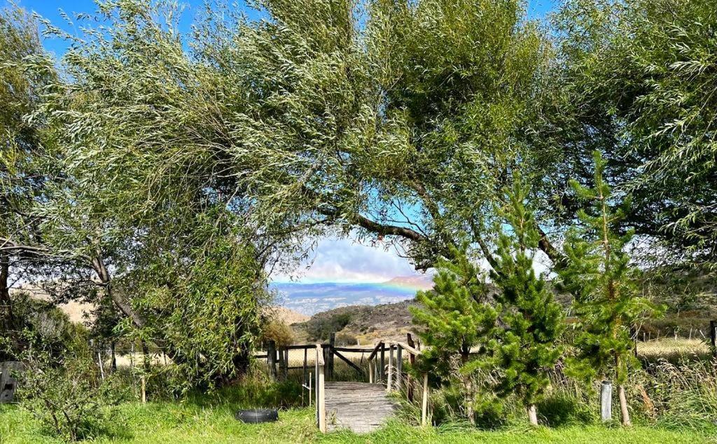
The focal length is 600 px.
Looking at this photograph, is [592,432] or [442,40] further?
[442,40]

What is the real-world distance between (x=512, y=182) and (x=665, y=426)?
494 centimetres

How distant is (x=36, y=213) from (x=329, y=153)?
22.0 feet

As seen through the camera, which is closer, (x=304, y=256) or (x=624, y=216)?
(x=624, y=216)

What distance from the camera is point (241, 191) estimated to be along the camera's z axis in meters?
13.3

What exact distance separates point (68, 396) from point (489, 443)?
6.98 m

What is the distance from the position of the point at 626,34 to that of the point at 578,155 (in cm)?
263

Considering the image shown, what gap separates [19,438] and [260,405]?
4.84m

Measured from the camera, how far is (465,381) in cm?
977

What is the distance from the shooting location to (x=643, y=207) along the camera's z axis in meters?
12.0

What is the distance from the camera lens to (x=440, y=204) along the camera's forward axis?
38.3 ft

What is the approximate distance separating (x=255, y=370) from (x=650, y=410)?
30.4 ft

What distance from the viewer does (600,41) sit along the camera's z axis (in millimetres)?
12164

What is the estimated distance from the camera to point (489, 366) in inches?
378

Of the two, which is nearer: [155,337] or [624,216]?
[624,216]

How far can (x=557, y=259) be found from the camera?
11227 mm

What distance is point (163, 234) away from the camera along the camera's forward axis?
12227 mm

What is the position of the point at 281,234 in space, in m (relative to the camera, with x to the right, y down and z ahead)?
(-1.55, 0.26, 11.99)

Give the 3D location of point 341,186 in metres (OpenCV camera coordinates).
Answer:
(-0.32, -0.66, 11.21)

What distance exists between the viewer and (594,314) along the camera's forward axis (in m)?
9.59

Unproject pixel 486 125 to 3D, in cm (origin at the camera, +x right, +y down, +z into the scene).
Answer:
(246, -185, 1145)
